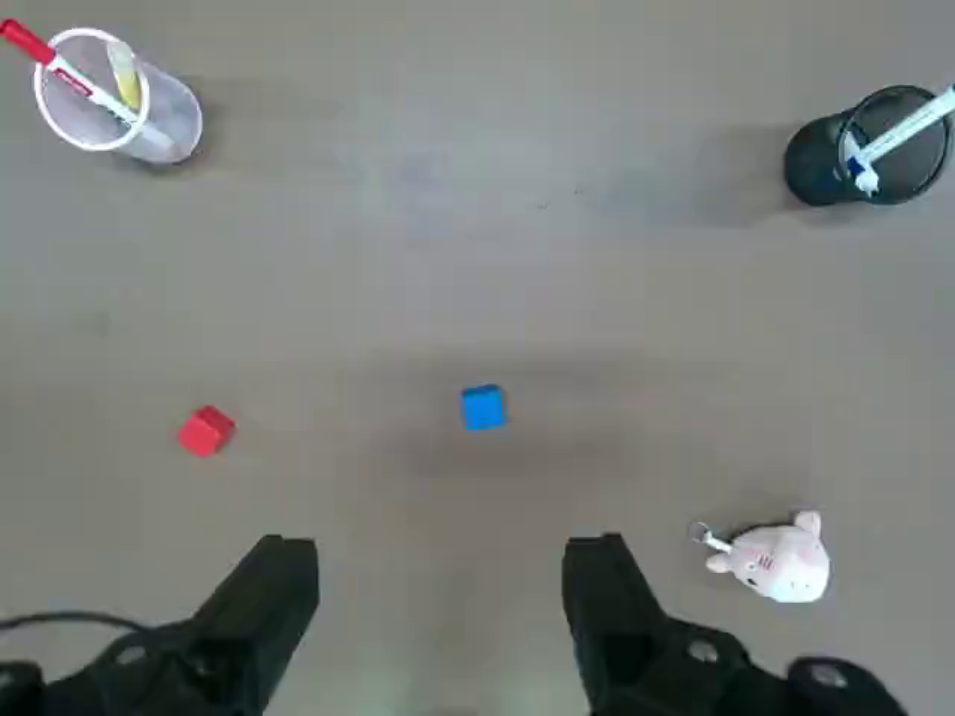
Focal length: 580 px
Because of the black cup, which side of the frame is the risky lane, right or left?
right
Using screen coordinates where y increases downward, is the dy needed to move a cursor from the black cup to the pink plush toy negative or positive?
positive
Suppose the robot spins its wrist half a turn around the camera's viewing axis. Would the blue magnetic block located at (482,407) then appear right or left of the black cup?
right
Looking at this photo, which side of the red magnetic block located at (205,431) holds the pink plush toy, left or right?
right
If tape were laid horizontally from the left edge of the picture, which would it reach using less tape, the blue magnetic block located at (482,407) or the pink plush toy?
the blue magnetic block
